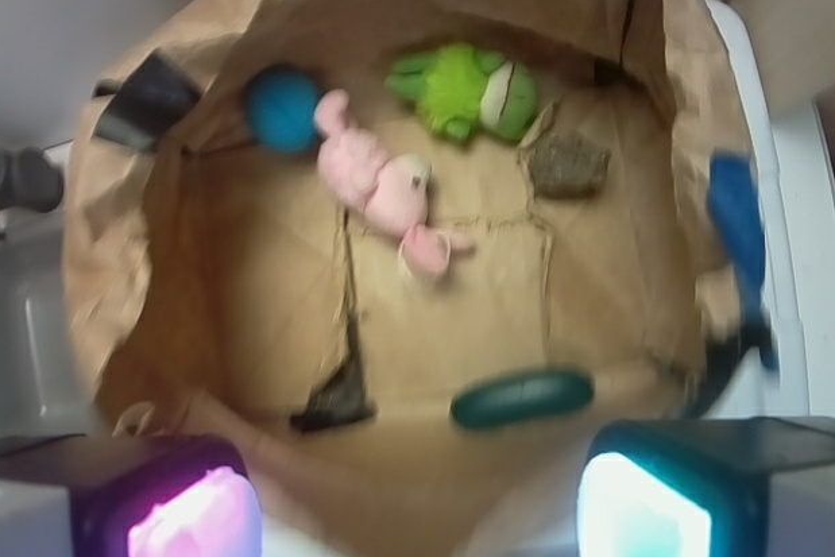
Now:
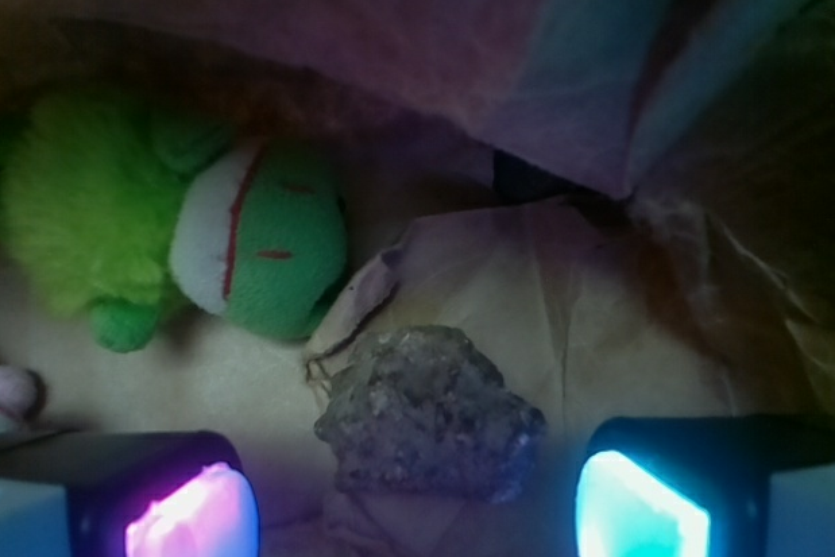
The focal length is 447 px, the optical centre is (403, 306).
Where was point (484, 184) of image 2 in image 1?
[591, 78]
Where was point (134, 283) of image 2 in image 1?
[469, 110]
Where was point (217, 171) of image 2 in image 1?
[501, 70]
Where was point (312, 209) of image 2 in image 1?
[531, 83]
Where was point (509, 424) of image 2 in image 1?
[598, 153]
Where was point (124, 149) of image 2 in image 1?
[470, 63]
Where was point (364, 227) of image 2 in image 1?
[541, 96]
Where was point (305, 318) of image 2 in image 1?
[522, 128]
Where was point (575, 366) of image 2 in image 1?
[631, 154]
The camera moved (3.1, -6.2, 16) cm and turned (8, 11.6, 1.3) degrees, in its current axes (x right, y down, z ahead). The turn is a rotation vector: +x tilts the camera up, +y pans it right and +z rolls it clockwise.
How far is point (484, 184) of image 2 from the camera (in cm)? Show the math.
Match in image 1: (591, 78)
Lens distortion: too large to triangulate
Estimated depth ≈ 10.5 cm
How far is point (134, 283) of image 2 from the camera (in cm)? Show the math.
Match in image 1: (469, 110)
Lens distortion: small
Corrected for the turn = (469, 110) rotated by (-8, -11.6, -1.3) degrees = (373, 182)
Shift in x = 373 - 134 = 239 px
Pixels from centre = 373 - 403 = -30 px
Depth = (focal length × move right - pixels from centre × move ahead) / shift = (447 × 3.1 - (-30) × 16) / 239 = (1385.7 - (-480)) / 239 = 1865.7 / 239 = 7.8 cm
